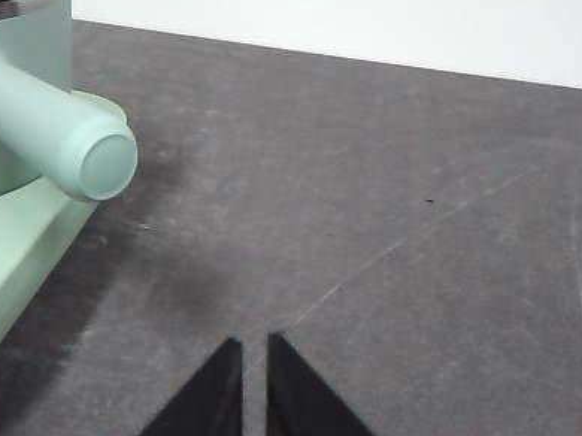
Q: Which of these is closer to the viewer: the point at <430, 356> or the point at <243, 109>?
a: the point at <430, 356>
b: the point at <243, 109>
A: a
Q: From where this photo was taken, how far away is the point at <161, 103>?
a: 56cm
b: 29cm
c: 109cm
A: a
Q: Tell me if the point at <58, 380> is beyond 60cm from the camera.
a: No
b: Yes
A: a
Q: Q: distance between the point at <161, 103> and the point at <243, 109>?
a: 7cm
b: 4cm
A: a
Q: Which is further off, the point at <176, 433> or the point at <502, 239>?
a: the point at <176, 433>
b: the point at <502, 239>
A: b
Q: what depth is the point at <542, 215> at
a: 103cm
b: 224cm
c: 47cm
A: c
